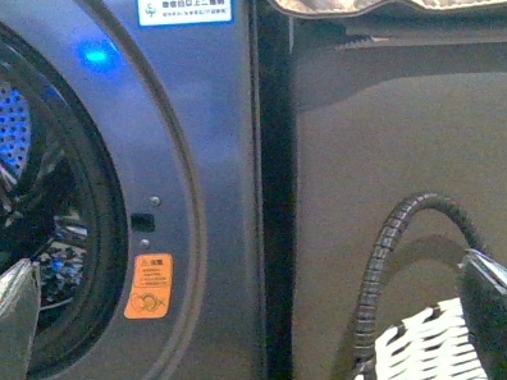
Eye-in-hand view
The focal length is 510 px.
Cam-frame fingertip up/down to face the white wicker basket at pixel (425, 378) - Down.
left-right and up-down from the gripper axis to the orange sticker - Left by 4.5 cm, then down by 22.5 cm.
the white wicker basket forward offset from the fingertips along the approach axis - 13.4 cm.
